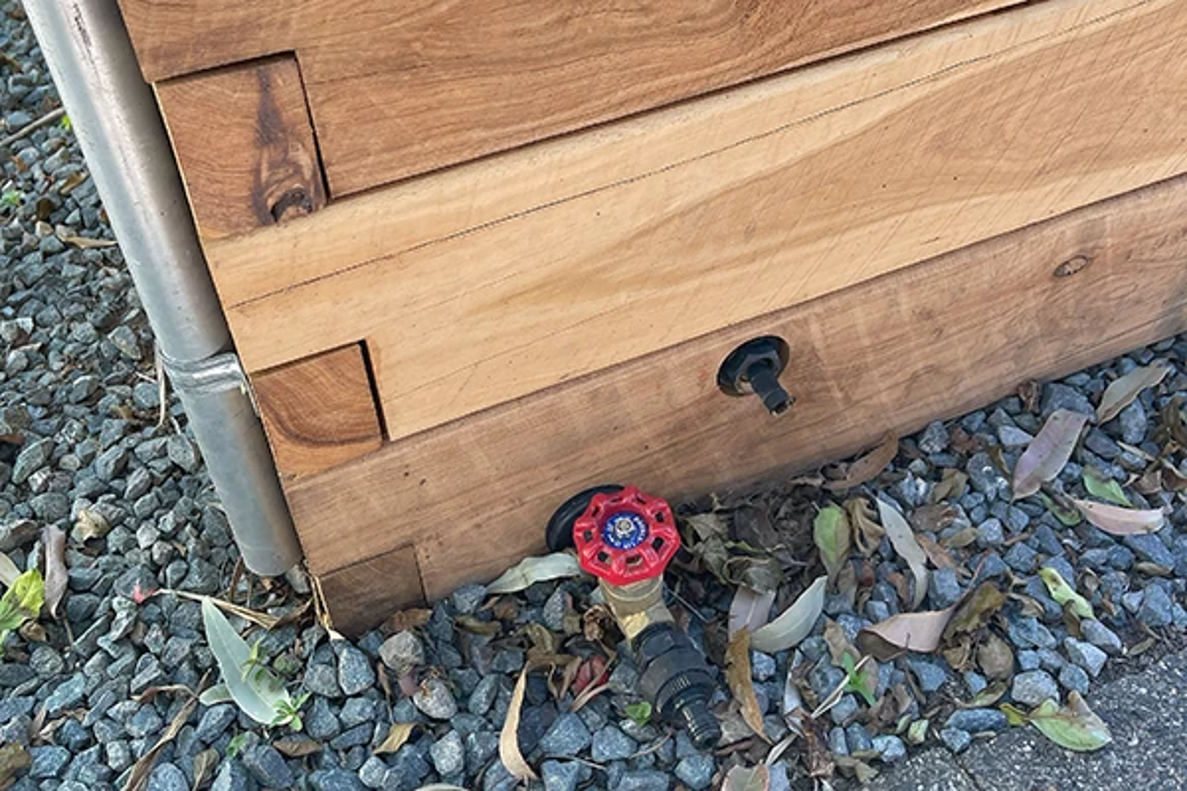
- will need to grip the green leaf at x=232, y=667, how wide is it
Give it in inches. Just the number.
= 1.0
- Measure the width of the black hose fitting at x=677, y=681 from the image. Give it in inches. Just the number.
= 1.5
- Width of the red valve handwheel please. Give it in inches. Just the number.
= 2.2
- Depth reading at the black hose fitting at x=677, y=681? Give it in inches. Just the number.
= 40.4
